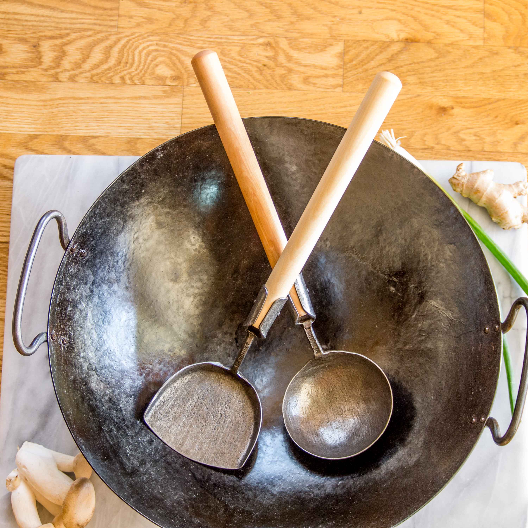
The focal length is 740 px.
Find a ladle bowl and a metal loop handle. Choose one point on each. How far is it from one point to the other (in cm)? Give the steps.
Ladle bowl: pixel (337, 404), depth ≈ 67.6 cm
Metal loop handle: pixel (26, 280), depth ≈ 59.9 cm
Offset across the image ≈ 28.6 cm
Depth offset = 67.6 - 59.9 = 7.7 cm
Distance = √(offset across the image² + depth offset²) = √(28.6² + 7.7²) = 29.6 cm
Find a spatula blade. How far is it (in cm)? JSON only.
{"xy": [207, 415], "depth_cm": 67.2}
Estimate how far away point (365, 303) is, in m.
0.703
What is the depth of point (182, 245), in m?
0.697
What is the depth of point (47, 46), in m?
0.800
